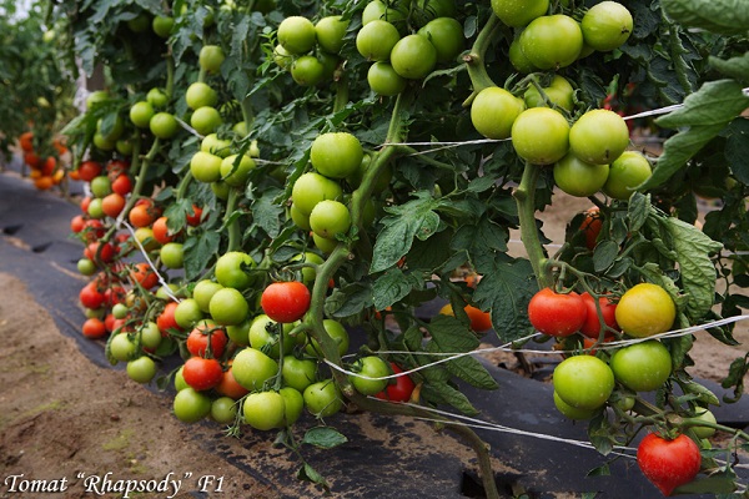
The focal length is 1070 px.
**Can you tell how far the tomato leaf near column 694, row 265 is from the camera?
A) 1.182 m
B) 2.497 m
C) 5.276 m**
A

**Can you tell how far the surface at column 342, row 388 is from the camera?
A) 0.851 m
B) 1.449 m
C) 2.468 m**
B

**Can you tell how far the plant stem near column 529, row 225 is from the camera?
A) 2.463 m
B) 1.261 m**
B

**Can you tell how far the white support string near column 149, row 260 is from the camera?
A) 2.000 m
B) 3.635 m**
A

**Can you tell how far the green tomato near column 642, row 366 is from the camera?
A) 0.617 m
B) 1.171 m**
B

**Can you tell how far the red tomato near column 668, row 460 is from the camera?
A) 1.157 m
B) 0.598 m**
A

